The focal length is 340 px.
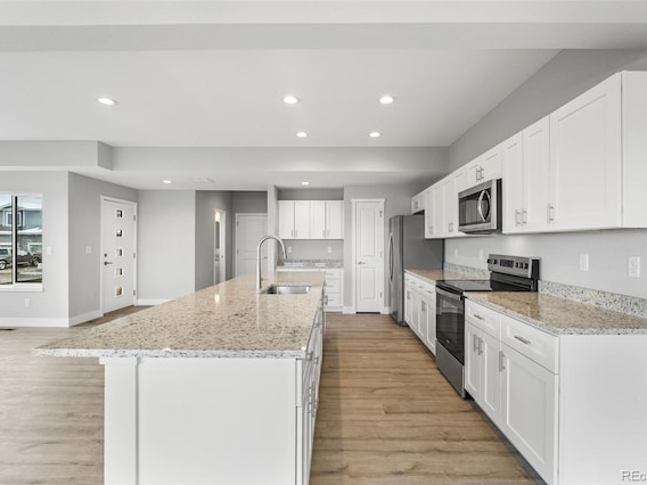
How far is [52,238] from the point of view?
16.6ft

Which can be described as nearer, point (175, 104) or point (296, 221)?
point (175, 104)

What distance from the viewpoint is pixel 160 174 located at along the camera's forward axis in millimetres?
5146

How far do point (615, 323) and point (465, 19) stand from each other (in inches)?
65.7

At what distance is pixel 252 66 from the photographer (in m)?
2.61

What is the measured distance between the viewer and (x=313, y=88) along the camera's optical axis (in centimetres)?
296

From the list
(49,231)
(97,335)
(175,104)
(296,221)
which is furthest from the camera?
(296,221)

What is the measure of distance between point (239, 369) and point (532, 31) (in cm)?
212

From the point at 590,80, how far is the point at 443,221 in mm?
2080

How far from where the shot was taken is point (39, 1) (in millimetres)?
1694

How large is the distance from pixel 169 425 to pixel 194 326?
42 cm

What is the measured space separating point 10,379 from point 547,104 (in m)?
5.26

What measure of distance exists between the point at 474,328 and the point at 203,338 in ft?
6.47

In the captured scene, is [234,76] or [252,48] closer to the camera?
[252,48]

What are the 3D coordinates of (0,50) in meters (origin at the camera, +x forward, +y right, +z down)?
(1.91, -1.79, -1.07)

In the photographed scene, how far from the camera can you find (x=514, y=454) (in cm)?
204

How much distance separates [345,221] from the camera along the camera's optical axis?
6.08m

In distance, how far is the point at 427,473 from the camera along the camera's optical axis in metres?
1.90

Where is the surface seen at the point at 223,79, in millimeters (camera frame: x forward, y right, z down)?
(2824, -829, -1361)

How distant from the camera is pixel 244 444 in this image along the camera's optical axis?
1302mm

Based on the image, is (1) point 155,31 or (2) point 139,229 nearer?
(1) point 155,31

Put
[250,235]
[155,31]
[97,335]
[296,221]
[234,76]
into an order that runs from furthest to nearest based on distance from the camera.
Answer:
[250,235] > [296,221] > [234,76] > [155,31] > [97,335]

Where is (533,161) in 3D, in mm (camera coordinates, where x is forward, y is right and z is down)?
(2256, 1426, -552)
